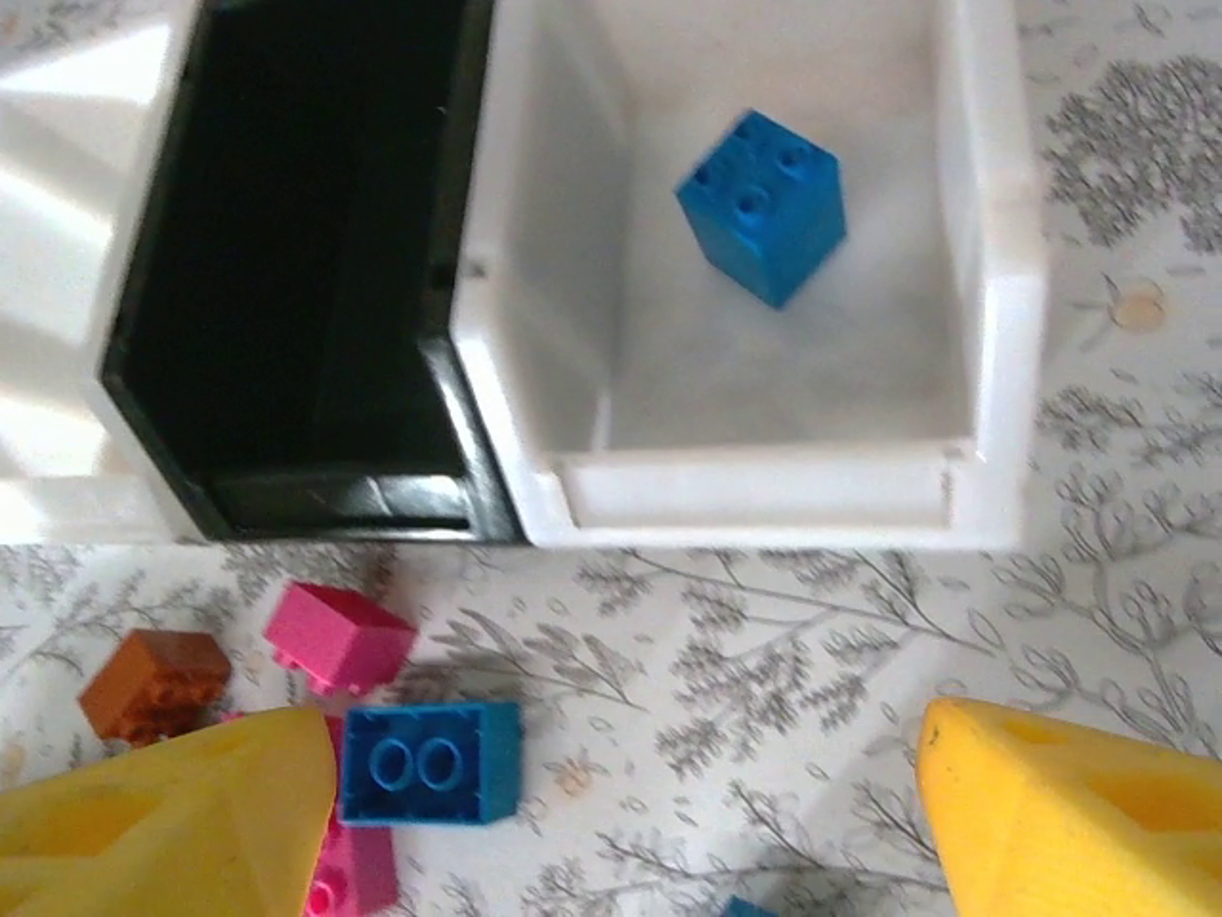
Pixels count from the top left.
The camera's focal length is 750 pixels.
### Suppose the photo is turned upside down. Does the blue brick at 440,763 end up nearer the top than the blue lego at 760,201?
Yes

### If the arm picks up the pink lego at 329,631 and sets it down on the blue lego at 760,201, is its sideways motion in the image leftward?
No

